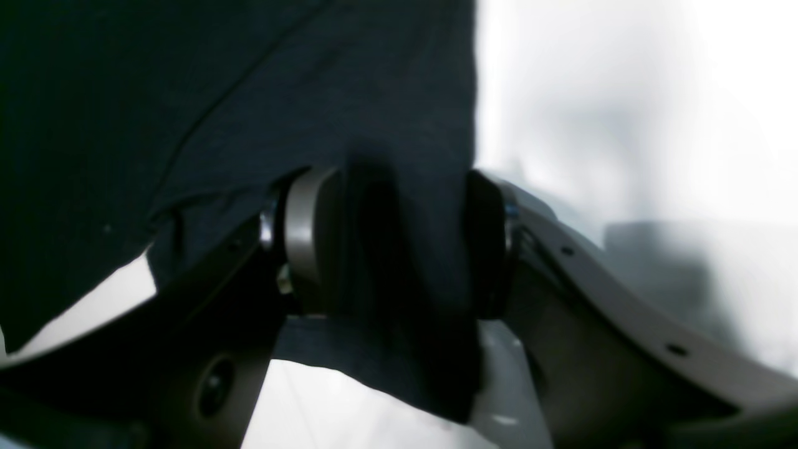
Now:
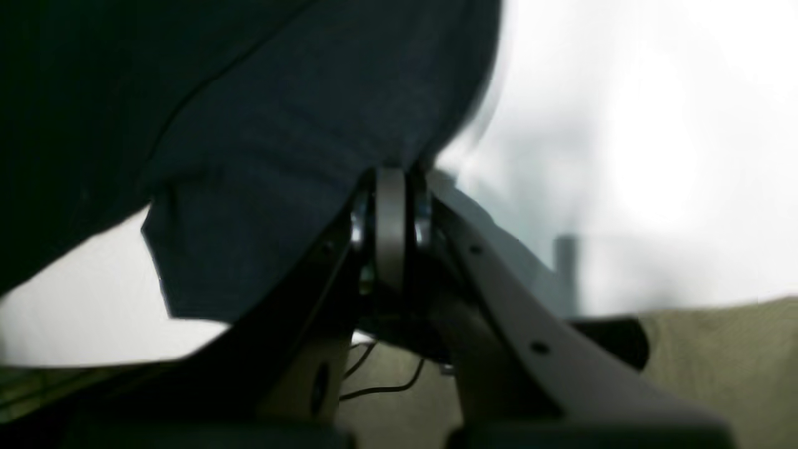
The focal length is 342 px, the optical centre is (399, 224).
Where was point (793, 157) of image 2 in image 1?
out of view
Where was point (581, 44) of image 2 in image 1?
[556, 166]
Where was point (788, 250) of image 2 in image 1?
out of view
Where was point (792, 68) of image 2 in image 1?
out of view
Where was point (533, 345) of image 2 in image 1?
on the gripper
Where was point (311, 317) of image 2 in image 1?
on the gripper
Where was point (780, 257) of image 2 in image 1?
out of view
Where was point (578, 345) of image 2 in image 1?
on the gripper
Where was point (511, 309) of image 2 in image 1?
on the gripper
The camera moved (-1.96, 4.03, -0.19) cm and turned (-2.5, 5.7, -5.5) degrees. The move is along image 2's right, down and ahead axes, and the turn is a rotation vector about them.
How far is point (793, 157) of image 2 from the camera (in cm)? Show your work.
In image 1: out of view, so can't triangulate
Estimated depth: about 9.6 cm
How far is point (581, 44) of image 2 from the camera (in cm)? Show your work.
In image 1: (556, 166)
Lens distortion: small
Without the rotation = (556, 166) rotated by (2.5, -5.7, 5.5) degrees = (523, 166)
Disparity in y = 166 - 44 = 122 px
Pixels from centre = 166 - 224 = -58 px
Depth = (focal length * move down - pixels from centre * move ahead) / disparity = (342 * 4.03 - (-58) * (-0.19)) / 122 = (1378.26 - 11.02) / 122 = 1367.24 / 122 = 11.2 cm
